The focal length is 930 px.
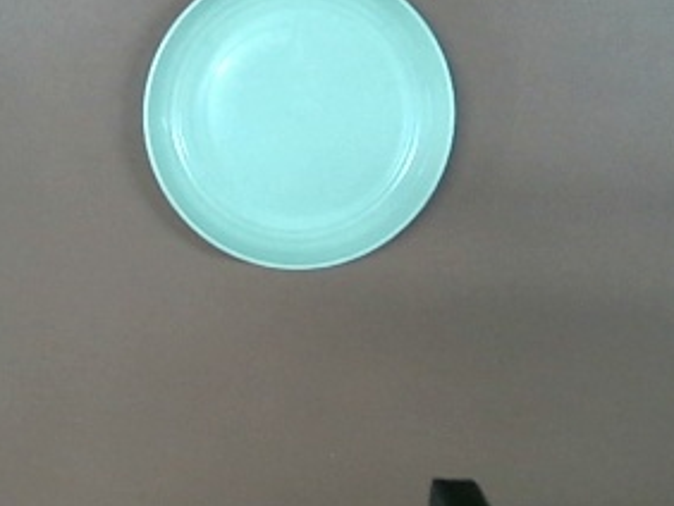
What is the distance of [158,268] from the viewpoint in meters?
0.625

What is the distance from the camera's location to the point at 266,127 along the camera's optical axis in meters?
0.610

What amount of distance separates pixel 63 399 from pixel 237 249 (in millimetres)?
166

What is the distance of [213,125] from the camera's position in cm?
60.5

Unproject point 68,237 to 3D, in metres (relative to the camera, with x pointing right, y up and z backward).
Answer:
(-0.183, 0.010, -0.613)

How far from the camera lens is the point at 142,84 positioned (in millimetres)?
599

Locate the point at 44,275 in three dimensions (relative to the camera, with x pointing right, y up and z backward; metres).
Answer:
(-0.200, -0.016, -0.617)

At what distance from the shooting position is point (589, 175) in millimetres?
647

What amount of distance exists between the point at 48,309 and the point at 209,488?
0.170 meters

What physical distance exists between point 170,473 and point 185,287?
135 millimetres

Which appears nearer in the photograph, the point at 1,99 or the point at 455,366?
the point at 1,99

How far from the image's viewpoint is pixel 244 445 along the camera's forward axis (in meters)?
0.658

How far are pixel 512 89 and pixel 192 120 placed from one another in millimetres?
214

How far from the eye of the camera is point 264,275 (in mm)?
634

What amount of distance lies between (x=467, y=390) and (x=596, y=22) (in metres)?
0.263

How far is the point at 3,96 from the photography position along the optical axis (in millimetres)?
589

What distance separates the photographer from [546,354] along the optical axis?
0.669 m

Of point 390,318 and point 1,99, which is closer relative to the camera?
point 1,99

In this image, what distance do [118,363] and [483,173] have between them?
28.1 centimetres

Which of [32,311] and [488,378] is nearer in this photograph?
[32,311]

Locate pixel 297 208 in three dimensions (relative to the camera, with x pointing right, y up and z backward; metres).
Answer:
(-0.028, 0.030, -0.621)
